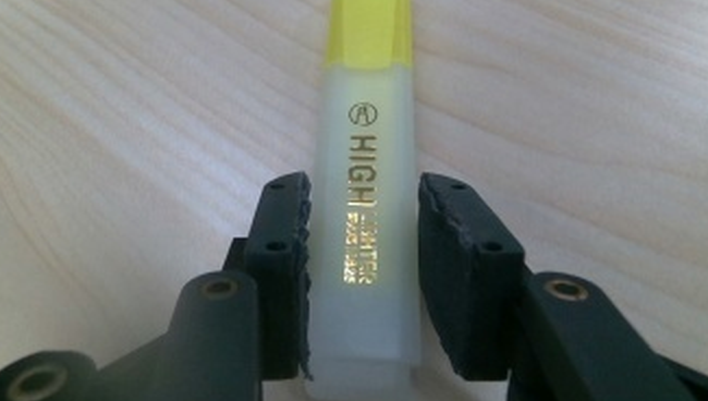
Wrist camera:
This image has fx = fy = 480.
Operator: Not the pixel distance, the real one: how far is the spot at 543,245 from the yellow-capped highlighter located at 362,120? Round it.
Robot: I get 5 centimetres.
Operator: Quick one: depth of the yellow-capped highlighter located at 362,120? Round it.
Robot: 11 centimetres.
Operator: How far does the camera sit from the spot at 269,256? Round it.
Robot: Estimated at 7 centimetres.
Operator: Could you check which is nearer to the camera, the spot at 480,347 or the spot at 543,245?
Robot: The spot at 480,347 is closest.
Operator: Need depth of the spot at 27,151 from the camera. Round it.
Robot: I'd say 13 centimetres.
